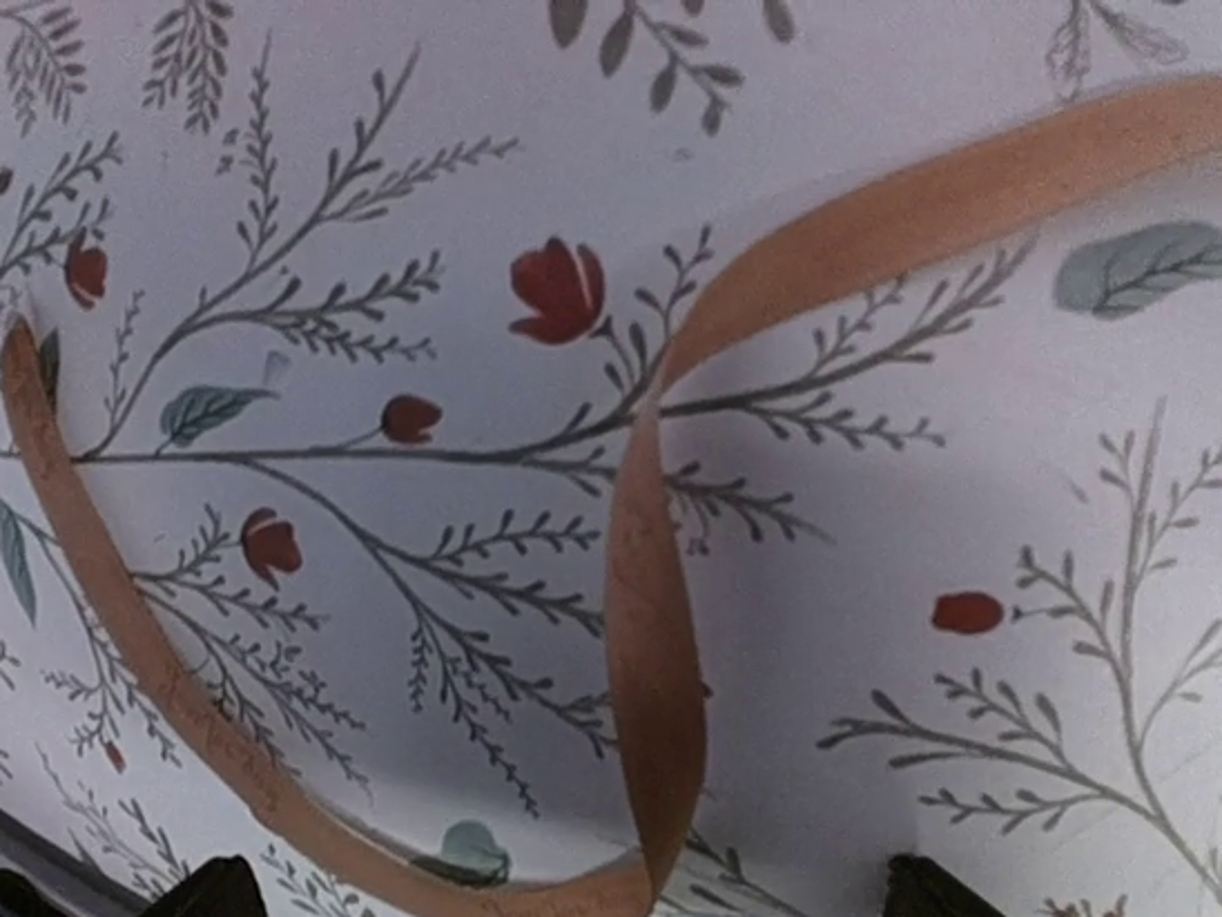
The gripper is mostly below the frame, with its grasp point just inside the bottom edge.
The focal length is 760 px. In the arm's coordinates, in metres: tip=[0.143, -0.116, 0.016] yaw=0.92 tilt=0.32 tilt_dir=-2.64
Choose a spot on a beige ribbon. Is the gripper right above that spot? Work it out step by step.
Beige ribbon: pixel (966, 199)
Spot straight below the gripper: (596, 844)
Error right in the image: about 0.040 m
Error up in the image: about 0.089 m
Image right, in the arm's axes = (cos(yaw), sin(yaw)) = (cos(0.92), sin(0.92)) = (0.606, 0.796)
Image up, in the arm's axes = (-sin(yaw), cos(yaw)) = (-0.796, 0.606)
Move = error right * image right + error up * image up = 0.040 * (0.606, 0.796) + 0.089 * (-0.796, 0.606) = (-0.047, 0.086) m
New position = tip + move = (0.143, -0.116) + (-0.047, 0.086) = (0.096, -0.030) m
Length of the move = sqrt((-0.047)^2 + 0.086^2) = 0.098 m
Lined up (within 0.02 m)? 0.098 >= 0.02, so no
